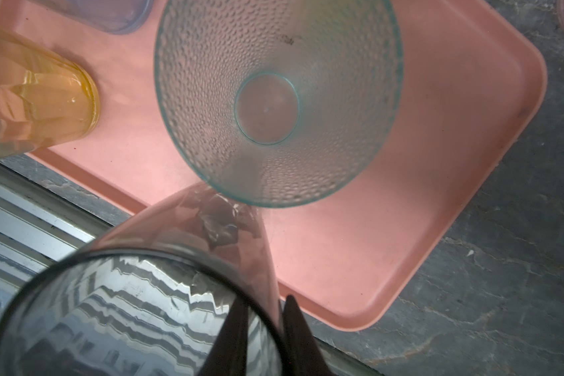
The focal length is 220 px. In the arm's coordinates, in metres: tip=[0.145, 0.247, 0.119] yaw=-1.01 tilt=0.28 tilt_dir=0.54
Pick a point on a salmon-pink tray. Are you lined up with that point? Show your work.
Salmon-pink tray: pixel (351, 245)
Where the gripper would land: (262, 213)
Error right in the image ~ 0.083 m
Error up in the image ~ -0.030 m
Image right, in the arm's axes = (cos(yaw), sin(yaw)) = (cos(-1.01), sin(-1.01)) = (0.532, -0.847)
Image up, in the arm's axes = (-sin(yaw), cos(yaw)) = (0.847, 0.532)
Move = error right * image right + error up * image up = 0.083 * (0.532, -0.847) + (-0.030) * (0.847, 0.532) = (0.019, -0.086) m
Target = tip + move = (0.145, 0.247) + (0.019, -0.086) = (0.164, 0.161) m
Length of the move = sqrt(0.019**2 + (-0.086)**2) = 0.088 m
Lined up (within 0.02 m)? 0.088 >= 0.02, so no
